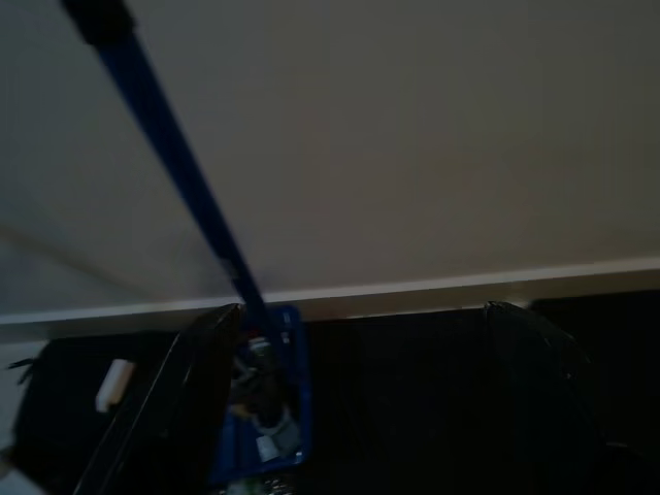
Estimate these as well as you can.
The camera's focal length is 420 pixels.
**How far would I have to move to get from the point at (x=314, y=160) to the point at (x=255, y=113) in a straight line? Answer in mm. No need to be exact.**
83 millimeters

**camera to the point at (x=278, y=405) distance pls
Answer in mm. No need to be exact.**
649 millimeters

**the depth at the point at (x=314, y=160)? Answer in mm. No need to be exact.**
443 millimeters

**Distance, the point at (x=319, y=29) to the point at (x=204, y=361)? Answer in mm. No need to be exact.**
308 millimeters

